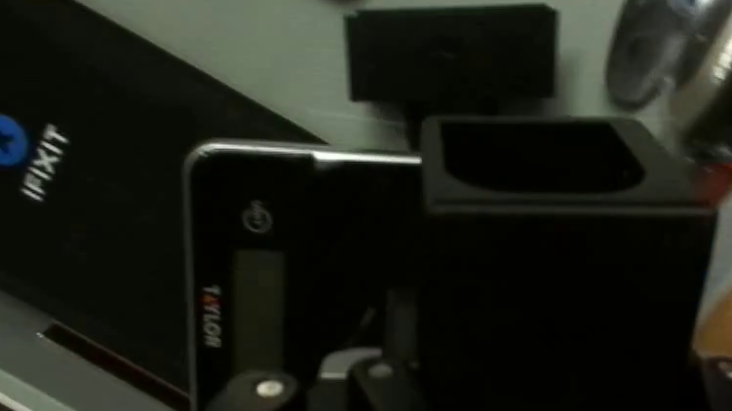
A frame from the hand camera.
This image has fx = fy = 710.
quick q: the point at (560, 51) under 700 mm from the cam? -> Yes.
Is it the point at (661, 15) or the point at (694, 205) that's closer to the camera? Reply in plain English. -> Looking at the point at (661, 15) and the point at (694, 205), what sits nearer the lens is the point at (694, 205).
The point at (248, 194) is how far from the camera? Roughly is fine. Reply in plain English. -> The camera is separated from the point at (248, 194) by 287 mm.
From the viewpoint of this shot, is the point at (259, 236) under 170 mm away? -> No.
